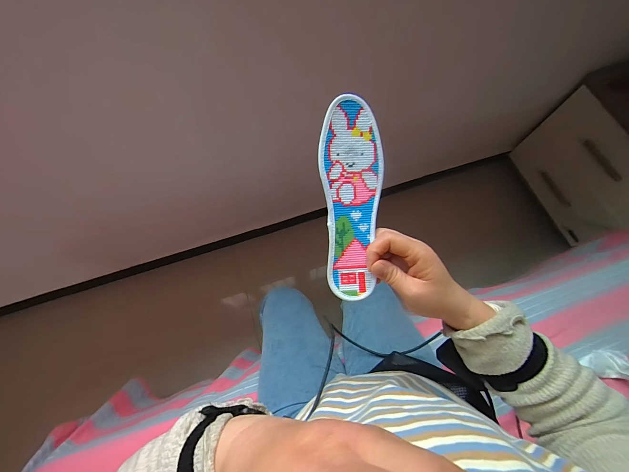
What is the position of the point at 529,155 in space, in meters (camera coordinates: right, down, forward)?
(0.906, -0.338, 1.156)

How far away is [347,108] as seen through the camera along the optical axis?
299 millimetres

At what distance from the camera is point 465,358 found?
331 millimetres

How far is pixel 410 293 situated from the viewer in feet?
0.952

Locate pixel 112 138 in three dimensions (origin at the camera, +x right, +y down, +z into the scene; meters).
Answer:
(-0.630, -0.304, 0.857)

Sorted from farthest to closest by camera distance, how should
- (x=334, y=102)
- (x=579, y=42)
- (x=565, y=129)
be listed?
(x=565, y=129) → (x=579, y=42) → (x=334, y=102)

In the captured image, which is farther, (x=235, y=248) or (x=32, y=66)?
(x=235, y=248)

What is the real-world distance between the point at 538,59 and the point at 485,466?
137.0 centimetres

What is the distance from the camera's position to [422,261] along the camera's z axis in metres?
0.288

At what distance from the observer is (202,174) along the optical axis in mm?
1041

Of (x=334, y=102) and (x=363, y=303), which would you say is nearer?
(x=334, y=102)

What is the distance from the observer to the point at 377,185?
0.312m

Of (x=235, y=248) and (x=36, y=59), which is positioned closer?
(x=36, y=59)

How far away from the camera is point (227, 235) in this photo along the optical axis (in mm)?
1168

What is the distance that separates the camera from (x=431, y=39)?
1342 millimetres

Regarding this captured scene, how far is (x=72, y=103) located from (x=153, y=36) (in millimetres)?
287

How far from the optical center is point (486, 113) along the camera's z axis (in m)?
1.294

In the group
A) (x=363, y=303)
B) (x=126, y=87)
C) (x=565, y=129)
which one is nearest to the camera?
(x=363, y=303)

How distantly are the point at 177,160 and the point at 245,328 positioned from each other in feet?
2.498

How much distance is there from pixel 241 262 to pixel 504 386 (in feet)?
3.419

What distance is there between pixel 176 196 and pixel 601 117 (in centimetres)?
145.2

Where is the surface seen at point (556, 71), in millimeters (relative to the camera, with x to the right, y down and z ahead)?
(860, -584, 977)
